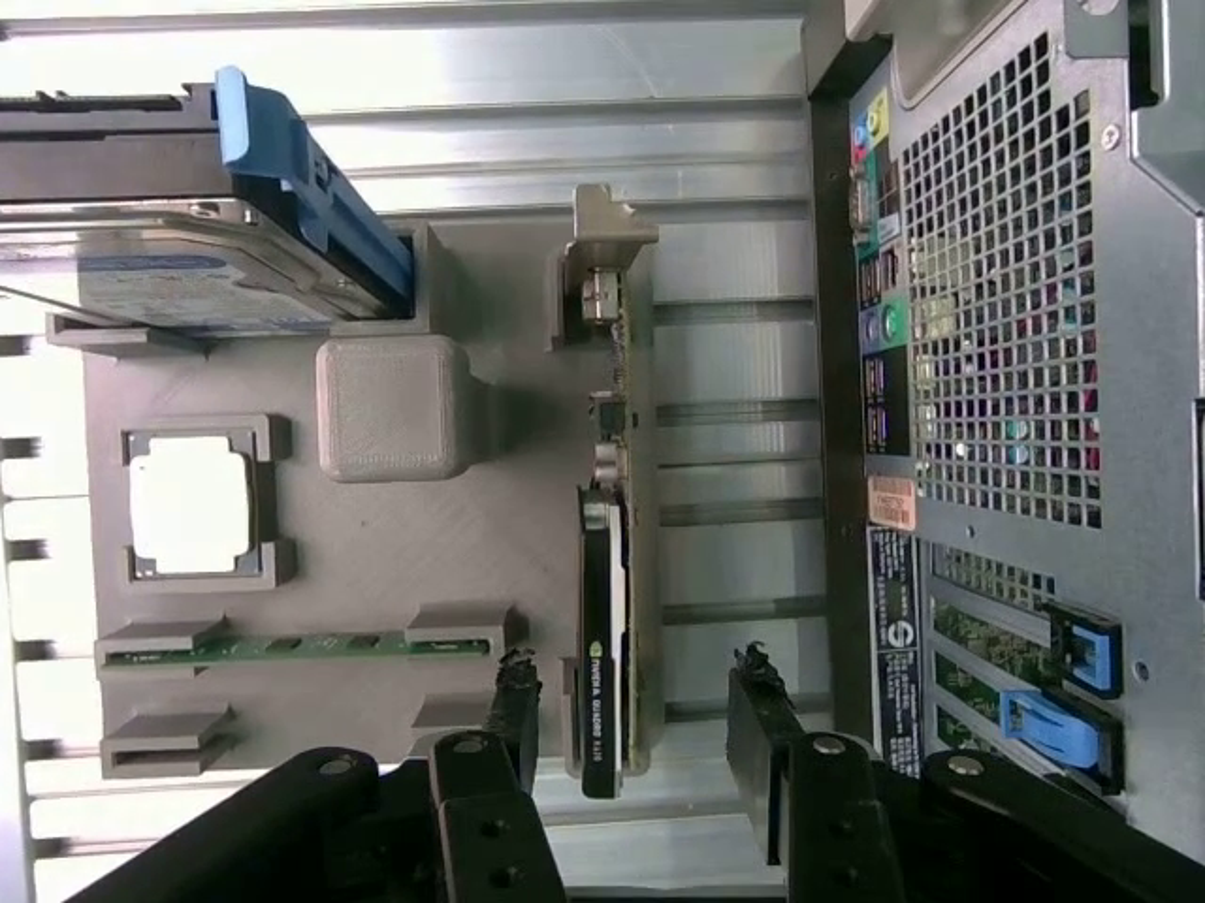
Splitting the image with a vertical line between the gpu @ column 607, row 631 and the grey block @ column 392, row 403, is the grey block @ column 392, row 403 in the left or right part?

left

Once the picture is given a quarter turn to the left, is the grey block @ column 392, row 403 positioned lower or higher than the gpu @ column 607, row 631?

lower

